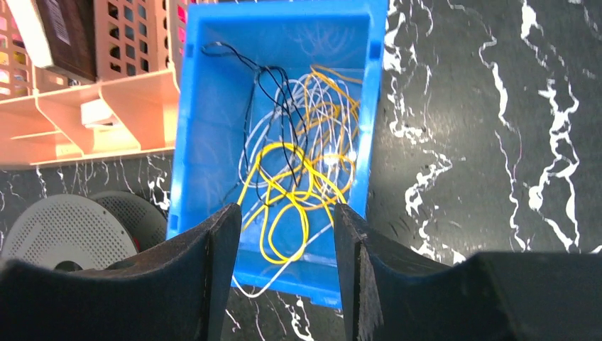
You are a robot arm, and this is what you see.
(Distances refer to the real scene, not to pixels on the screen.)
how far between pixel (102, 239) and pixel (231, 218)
0.266 meters
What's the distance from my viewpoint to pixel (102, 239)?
0.316 meters
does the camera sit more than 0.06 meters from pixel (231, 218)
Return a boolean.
True
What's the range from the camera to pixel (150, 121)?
0.347 meters
